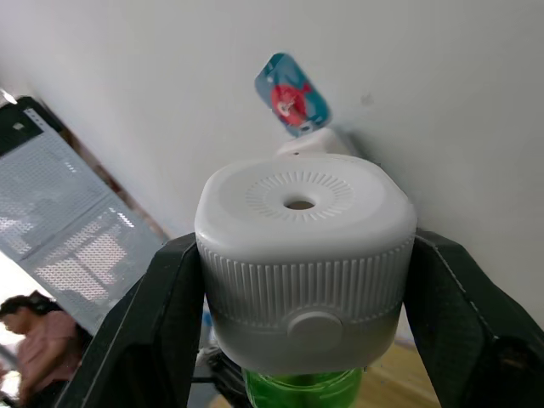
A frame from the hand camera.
distance from camera to the spot at pixel [286, 288] (centimeters):
7
the spot at pixel [323, 215] to the spot at pixel [286, 288] straight line (centimeters):
2
distance from the spot at pixel [304, 217] to the spot at pixel [128, 322] (centimeters):
4
measured depth of the spot at pixel [446, 268] (centimeters):
7
the spot at pixel [174, 391] depth estimate (centimeters):
7
sensor-to-spot at pixel [286, 254] distance (centimeters):
7
depth at the spot at pixel [128, 322] (centimeters):
6
